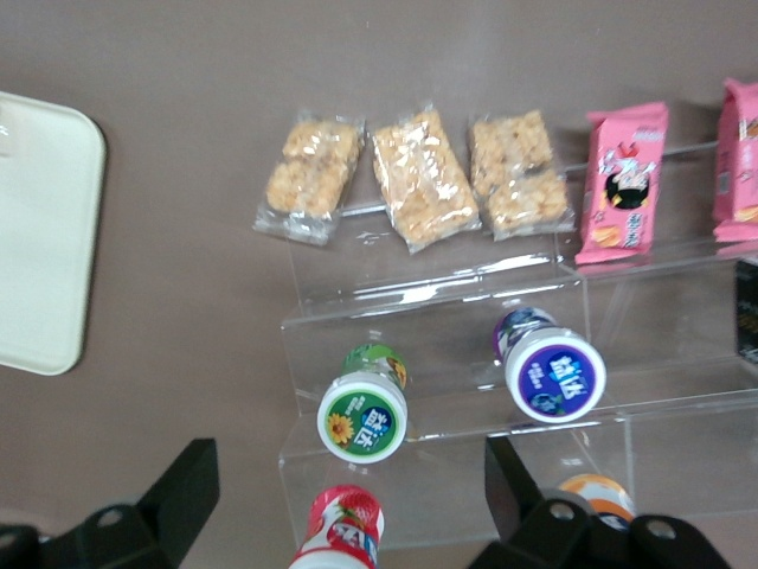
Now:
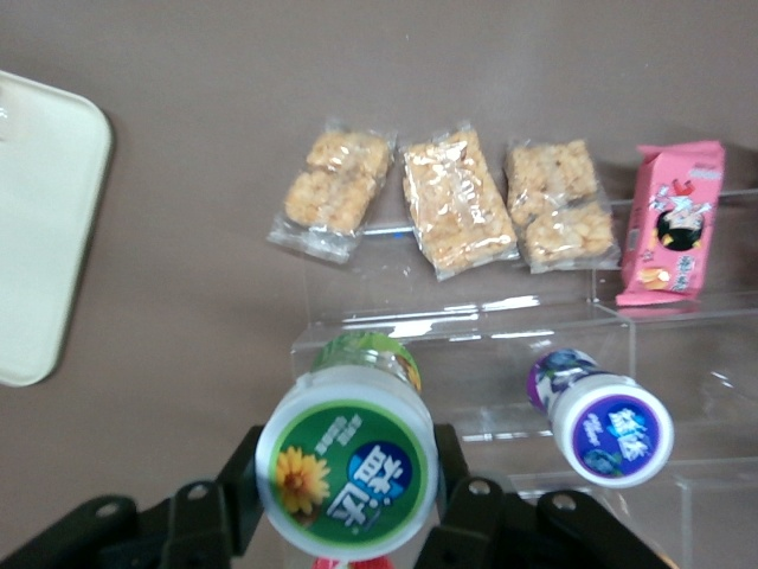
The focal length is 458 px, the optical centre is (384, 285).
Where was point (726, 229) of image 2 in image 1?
[682, 183]
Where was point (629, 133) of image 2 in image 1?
[585, 99]
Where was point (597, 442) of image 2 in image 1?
[541, 387]
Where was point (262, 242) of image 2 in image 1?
[250, 230]
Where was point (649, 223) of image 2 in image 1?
[599, 186]
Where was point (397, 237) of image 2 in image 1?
[372, 216]
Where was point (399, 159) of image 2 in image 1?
[369, 142]
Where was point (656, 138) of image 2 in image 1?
[610, 101]
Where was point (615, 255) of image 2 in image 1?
[570, 218]
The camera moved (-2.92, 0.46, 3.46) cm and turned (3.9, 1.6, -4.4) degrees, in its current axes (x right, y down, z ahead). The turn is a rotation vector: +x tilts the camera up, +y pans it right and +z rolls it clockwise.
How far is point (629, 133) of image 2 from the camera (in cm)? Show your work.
Match in image 1: (585, 99)
Lens distortion: small
Corrected for the turn = (585, 99) rotated by (-3.9, -1.6, 4.4) degrees = (577, 151)
Shift in x = 577 − 629 = -52 px
Pixels from centre = 577 − 384 = 193 px
Depth = (focal length × move right − pixels from centre × move ahead) / shift = (458 × (-2.92) − 193 × 3.46) / (-52) = (-1337.36 − 667.78) / (-52) = -2005.14 / (-52) = 38.6 cm
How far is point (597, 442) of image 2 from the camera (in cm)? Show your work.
Match in image 1: (541, 387)
Lens distortion: small
Corrected for the turn = (541, 387) rotated by (-3.9, -1.6, 4.4) degrees = (520, 431)
Shift in x = 520 − 597 = -77 px
Pixels from centre = 520 − 384 = 136 px
Depth = (focal length × move right − pixels from centre × move ahead) / shift = (458 × (-2.92) − 136 × 3.46) / (-77) = (-1337.36 − 470.56) / (-77) = -1807.92 / (-77) = 23.5 cm
